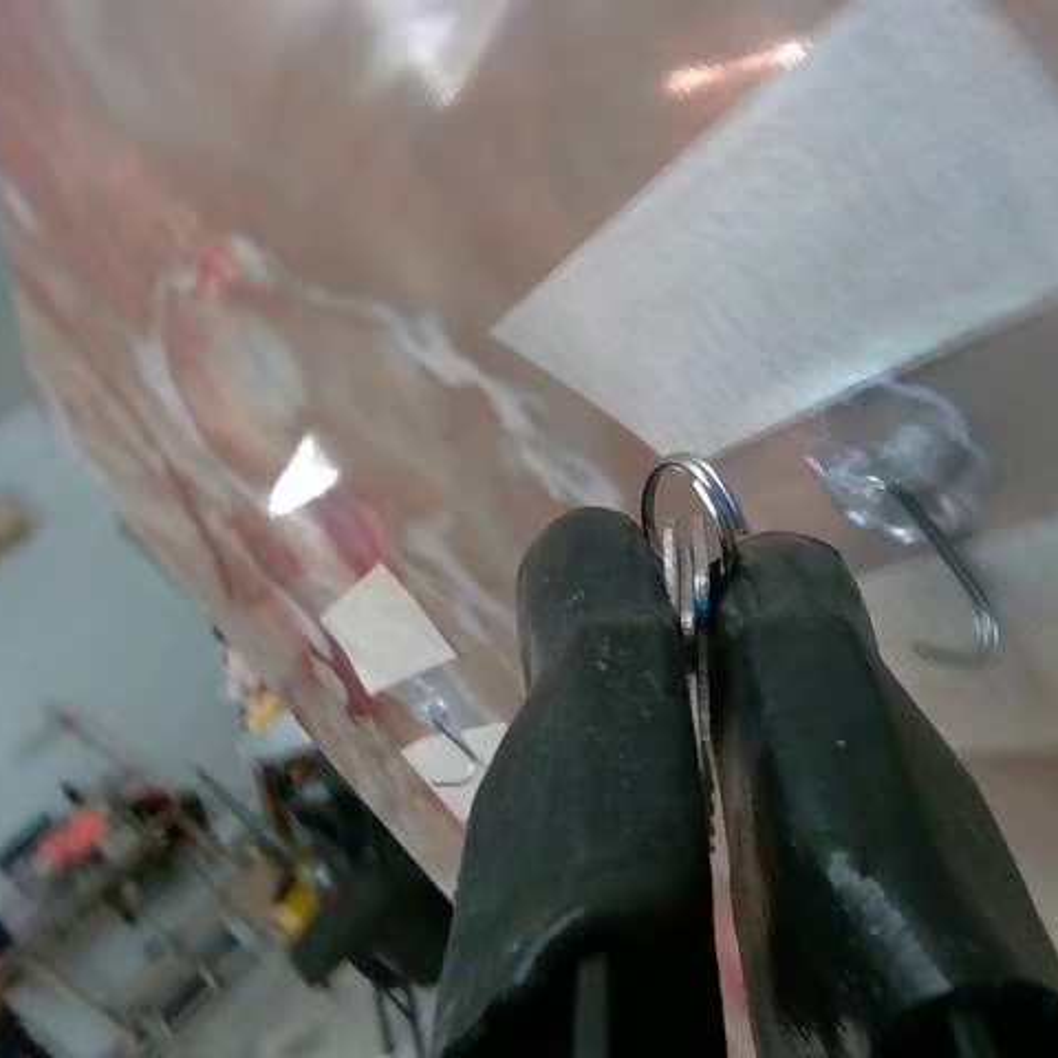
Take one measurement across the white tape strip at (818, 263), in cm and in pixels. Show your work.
Real span ≈ 3.5 cm
Edge pixels: (747, 103), (871, 380)
Span in the image = sqrt((871 - 747)^2 + (380 - 103)^2) = 303 px
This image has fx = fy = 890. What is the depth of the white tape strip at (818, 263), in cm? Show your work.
Depth = focal length * real span / span in the image = 890 * 3.5 / 303 = 10.3 cm
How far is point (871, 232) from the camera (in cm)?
9.6
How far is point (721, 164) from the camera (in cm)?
10.3
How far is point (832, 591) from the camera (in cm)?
9.5
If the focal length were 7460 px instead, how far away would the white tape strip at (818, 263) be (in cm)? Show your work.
Depth = focal length * real span / span in the image = 7460 * 3.5 / 303 = 86.2 cm
